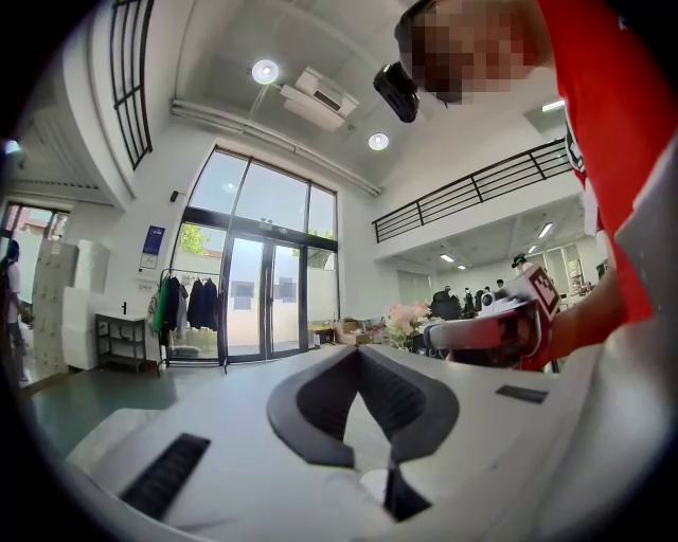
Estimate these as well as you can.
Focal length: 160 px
- Depth of point (360, 205) from the viewer, in feet?
- about 14.4 feet
- Depth of point (463, 182) from the viewer, in feet?
- about 9.2 feet
- Depth of point (433, 173) from the viewer, in feet?
- about 10.8 feet
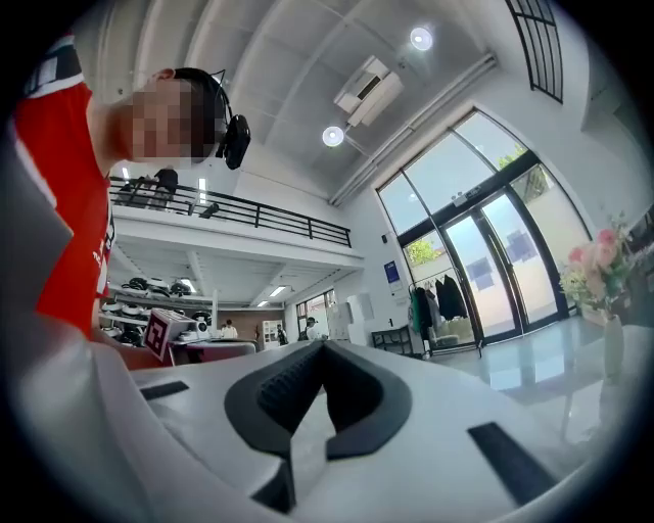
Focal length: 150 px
- Depth of point (287, 234) from the viewer, in feet?
- about 9.6 feet
- Depth of point (293, 245) from the viewer, in feet?
- about 9.7 feet
- Depth of point (445, 302) from the viewer, in feet?
- about 7.2 feet
